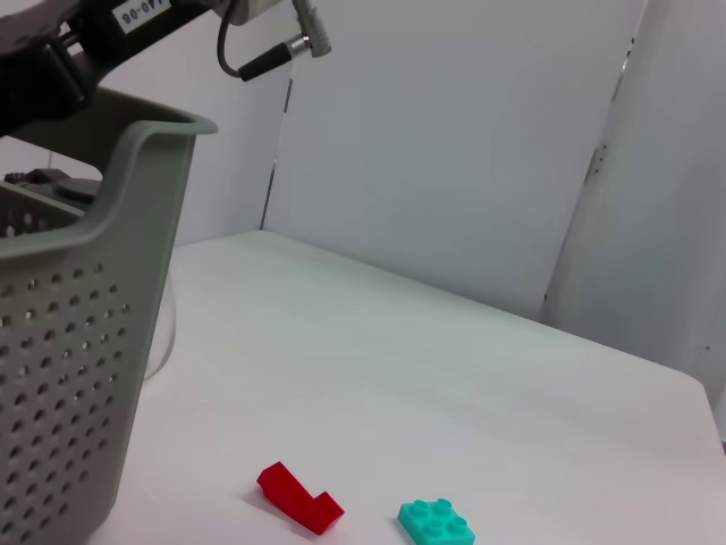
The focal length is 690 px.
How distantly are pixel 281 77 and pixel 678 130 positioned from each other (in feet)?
1.61

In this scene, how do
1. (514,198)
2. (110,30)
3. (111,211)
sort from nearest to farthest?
(111,211), (110,30), (514,198)

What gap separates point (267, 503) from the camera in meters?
0.38

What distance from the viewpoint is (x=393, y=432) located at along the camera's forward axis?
19.56 inches

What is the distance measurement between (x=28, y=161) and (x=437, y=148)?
492mm

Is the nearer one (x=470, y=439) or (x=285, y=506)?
(x=285, y=506)

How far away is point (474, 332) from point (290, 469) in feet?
1.26

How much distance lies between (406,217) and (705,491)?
1.633 feet

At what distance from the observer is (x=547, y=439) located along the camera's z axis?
0.55 meters

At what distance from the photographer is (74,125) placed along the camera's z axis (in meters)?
0.34

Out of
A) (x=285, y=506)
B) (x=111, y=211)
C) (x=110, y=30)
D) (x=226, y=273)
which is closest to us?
(x=111, y=211)

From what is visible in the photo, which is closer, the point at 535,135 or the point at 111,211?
the point at 111,211

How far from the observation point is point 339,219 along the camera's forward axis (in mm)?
943

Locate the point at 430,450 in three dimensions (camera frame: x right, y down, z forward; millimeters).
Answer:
(52, 121, 484)

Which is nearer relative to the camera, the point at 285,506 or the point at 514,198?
the point at 285,506

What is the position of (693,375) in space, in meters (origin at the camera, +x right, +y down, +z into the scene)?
(0.423, 0.123, 0.873)

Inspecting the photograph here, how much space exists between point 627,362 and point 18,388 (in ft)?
2.28

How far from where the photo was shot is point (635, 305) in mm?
876

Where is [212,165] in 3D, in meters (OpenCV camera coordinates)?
(-0.168, -0.131, 0.812)

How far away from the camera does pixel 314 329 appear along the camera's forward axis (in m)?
0.65

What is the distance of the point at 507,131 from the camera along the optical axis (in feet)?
2.81

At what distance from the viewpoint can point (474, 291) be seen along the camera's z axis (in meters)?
0.91

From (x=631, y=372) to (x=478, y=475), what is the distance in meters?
0.36
